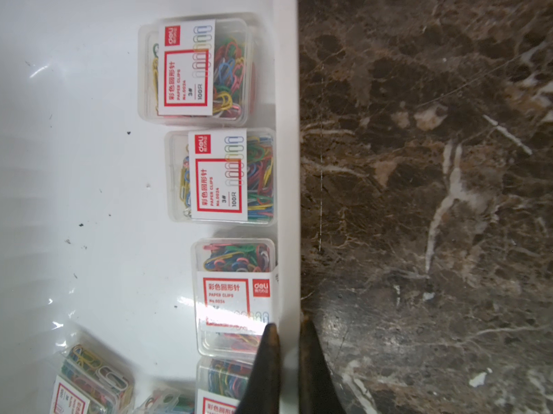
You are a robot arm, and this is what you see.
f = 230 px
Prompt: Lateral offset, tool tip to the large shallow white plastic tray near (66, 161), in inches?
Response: left by 6.1

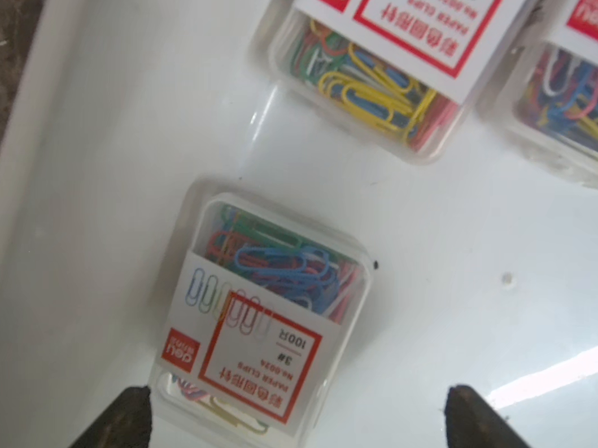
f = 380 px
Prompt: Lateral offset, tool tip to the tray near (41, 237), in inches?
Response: left by 3.9

